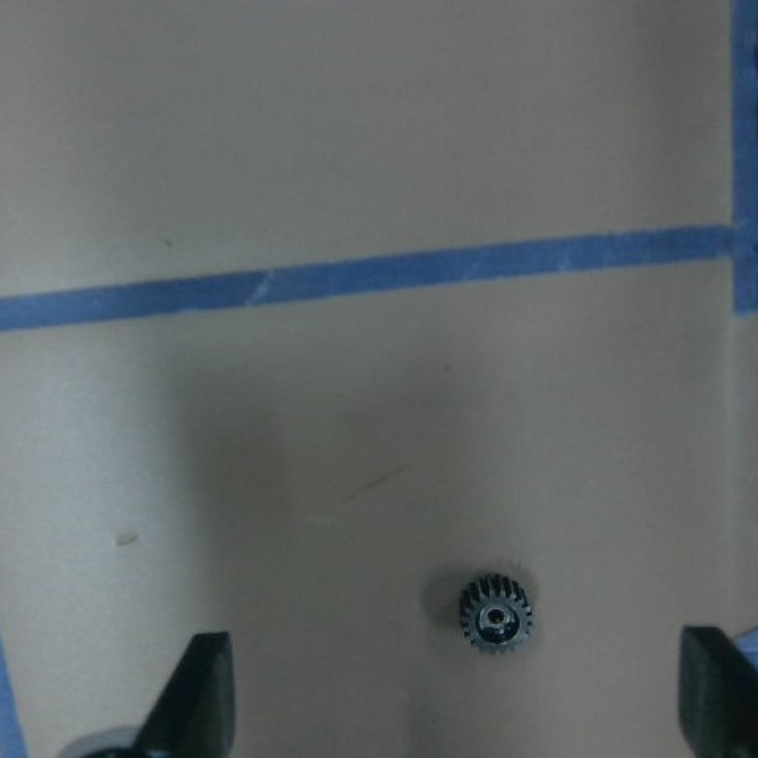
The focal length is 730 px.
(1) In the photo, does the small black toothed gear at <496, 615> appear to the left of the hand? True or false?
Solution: false
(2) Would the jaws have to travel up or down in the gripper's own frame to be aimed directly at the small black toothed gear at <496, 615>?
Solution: down
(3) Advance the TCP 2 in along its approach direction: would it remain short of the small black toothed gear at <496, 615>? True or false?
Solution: true
